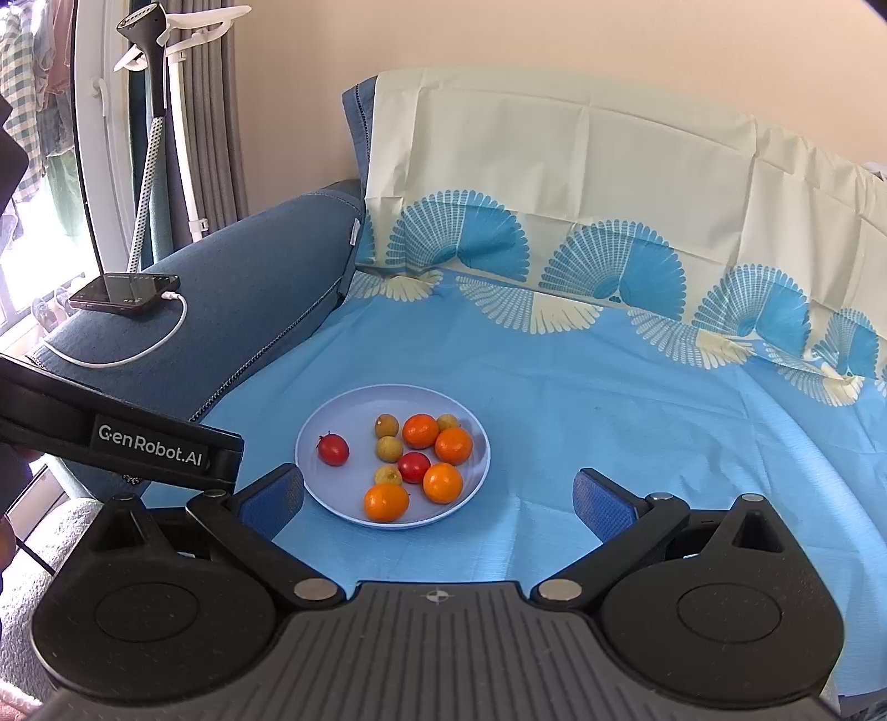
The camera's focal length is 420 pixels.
[request] Is the orange fruit at <442, 484> too wide to fit between the fingers when they open to 70 mm? (Y/N)
[reply] N
[request] State whether the red fruit at <414, 464> lies to the right or left of the phone as seen in the image.
[reply] right
[request] Relative to the phone, is the small tan round fruit at <386, 424> on the left or the right in the image?
[reply] right
[request] In the image, does the small tan round fruit at <386, 424> appear up or down from the phone?
[reply] down
[request] Toward the orange fruit at <442, 484> in the image: is the phone moved up or down?
[reply] down
